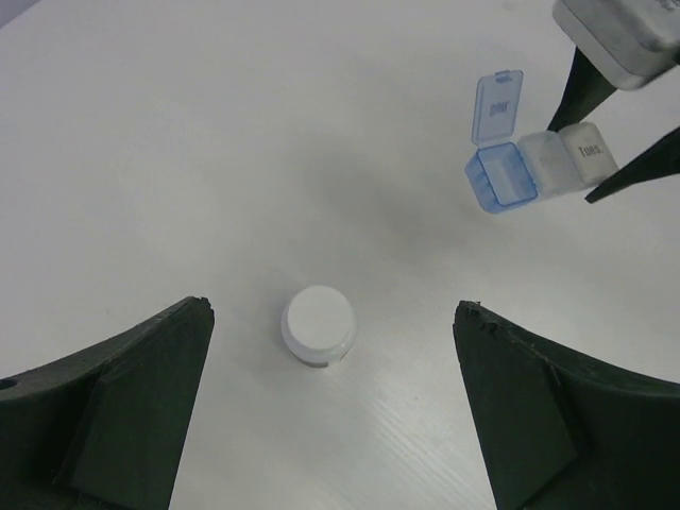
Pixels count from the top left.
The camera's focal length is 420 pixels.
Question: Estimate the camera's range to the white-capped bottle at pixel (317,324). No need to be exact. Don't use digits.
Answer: Twenty-five centimetres

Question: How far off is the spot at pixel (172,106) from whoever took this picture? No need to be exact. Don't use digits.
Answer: Thirty-nine centimetres

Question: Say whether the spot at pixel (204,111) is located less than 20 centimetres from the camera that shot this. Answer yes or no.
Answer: No

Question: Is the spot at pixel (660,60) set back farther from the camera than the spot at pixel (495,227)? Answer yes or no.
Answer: No

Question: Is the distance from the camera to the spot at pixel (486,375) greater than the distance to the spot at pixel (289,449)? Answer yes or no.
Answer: No

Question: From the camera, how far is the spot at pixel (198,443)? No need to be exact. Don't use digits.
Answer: Thirty centimetres

